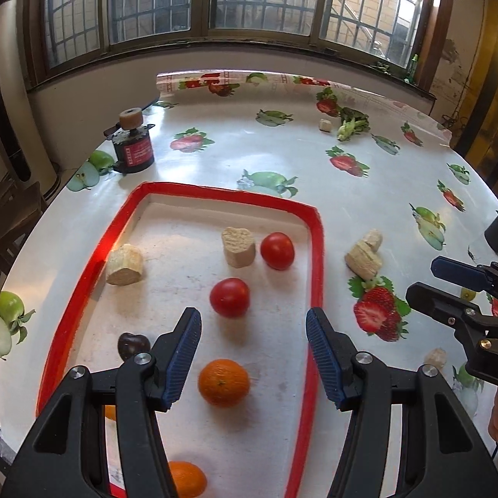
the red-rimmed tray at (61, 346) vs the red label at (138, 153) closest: The red-rimmed tray.
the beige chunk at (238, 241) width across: 26 millimeters.
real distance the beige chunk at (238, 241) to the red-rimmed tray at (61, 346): 185 millimeters.
